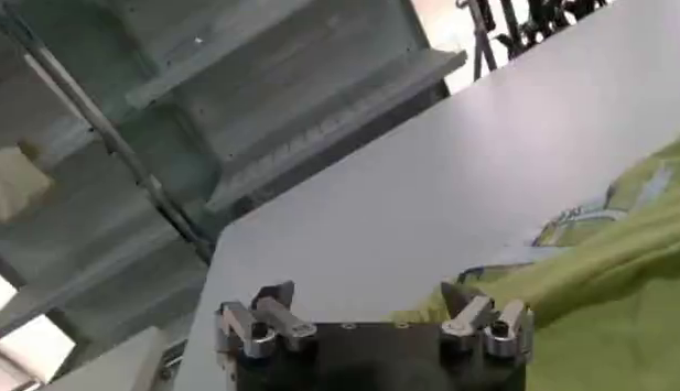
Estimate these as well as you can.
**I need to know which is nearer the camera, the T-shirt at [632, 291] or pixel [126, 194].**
T-shirt at [632, 291]

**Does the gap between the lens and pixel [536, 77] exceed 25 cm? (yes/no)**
yes

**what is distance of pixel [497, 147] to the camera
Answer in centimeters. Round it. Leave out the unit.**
45

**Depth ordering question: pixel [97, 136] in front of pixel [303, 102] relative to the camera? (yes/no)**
yes

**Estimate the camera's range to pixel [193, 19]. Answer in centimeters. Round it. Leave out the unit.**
127

